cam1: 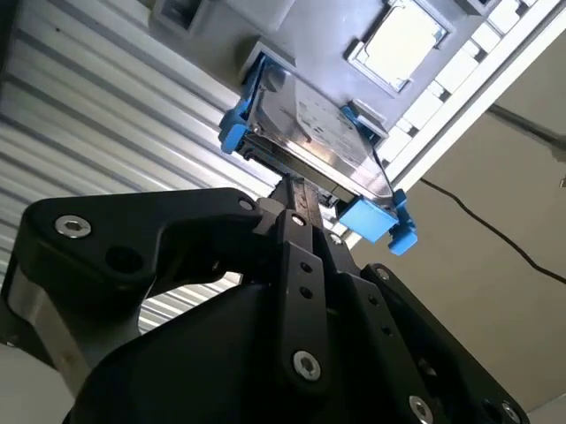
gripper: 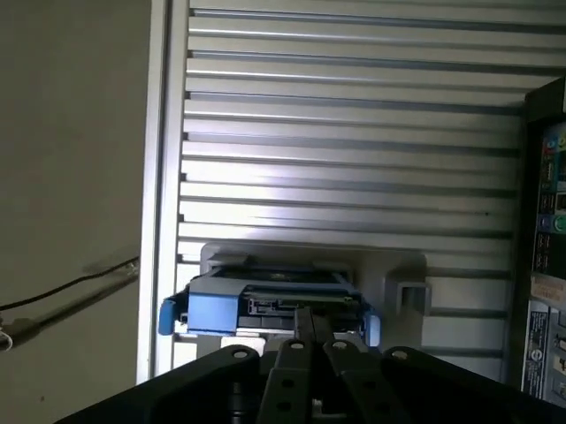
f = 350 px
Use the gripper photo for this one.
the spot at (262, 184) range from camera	345 mm
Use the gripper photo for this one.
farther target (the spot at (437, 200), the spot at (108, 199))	the spot at (108, 199)
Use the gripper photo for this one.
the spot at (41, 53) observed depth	1182 mm
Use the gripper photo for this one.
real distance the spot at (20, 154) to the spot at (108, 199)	355 mm
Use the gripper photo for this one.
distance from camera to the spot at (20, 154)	1186 mm
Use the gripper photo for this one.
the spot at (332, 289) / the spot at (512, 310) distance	234 mm
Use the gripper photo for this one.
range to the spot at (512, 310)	341 mm
